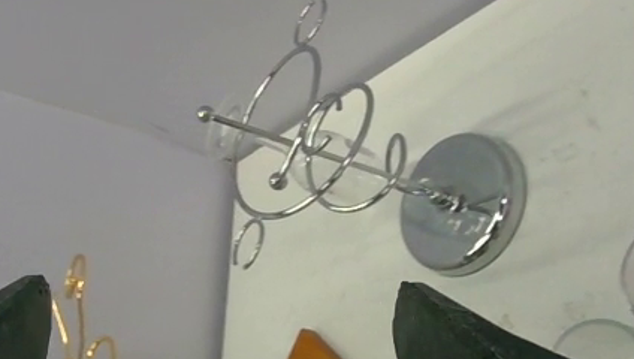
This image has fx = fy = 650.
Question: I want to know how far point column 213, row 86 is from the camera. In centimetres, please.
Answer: roughly 92.0 centimetres

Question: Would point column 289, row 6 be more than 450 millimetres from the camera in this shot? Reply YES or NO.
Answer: YES

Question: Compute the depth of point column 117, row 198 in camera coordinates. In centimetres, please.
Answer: roughly 98.3 centimetres

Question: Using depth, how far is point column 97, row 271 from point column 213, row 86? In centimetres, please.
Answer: roughly 32.1 centimetres

